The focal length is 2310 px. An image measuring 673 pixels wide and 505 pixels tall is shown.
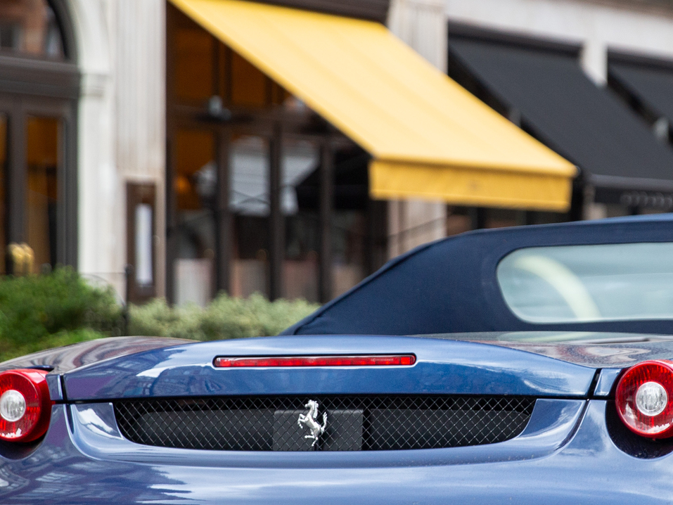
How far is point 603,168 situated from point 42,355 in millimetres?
20762

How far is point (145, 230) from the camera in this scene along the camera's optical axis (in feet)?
71.7

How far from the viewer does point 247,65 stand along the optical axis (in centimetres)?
2339

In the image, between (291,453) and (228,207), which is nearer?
(291,453)

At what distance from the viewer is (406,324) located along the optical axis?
5.28 meters

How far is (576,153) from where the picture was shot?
81.5 feet

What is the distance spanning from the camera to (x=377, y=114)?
72.9ft

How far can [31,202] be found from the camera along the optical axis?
21104mm

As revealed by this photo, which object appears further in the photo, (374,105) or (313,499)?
(374,105)

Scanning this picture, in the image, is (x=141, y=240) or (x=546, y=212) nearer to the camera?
(x=141, y=240)

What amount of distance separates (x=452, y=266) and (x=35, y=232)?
52.6ft

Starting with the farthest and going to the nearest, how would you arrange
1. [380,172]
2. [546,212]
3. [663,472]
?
[546,212] → [380,172] → [663,472]

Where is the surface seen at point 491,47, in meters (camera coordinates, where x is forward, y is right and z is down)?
(26.58, 1.78, -2.35)

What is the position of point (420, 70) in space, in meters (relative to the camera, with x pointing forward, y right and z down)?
(24.37, 0.88, -1.91)

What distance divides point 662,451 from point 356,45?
66.5 ft

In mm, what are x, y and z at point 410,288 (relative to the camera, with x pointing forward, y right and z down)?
(5379, 171, 84)

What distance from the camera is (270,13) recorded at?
23337mm

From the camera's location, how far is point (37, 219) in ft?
69.5

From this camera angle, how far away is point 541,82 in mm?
26357

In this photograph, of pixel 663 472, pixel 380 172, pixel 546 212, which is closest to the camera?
pixel 663 472

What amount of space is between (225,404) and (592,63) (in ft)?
80.5

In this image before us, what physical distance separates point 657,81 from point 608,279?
24.6 meters

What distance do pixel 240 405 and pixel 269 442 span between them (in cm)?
9
